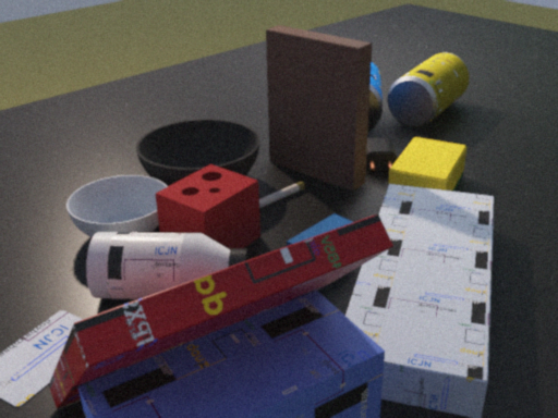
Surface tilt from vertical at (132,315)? ~46°
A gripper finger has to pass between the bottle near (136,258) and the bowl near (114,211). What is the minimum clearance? ~1.9 cm
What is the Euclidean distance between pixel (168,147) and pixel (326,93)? ~18.9 cm
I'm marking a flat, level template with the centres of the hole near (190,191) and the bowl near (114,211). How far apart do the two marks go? ~7.6 cm
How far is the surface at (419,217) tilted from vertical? ~90°
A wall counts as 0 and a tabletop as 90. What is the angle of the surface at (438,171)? ~89°
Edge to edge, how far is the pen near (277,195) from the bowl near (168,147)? ~2.8 cm
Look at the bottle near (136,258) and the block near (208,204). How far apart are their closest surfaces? ~0.4 cm
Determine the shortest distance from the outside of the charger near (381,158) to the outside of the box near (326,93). ~1.3 cm
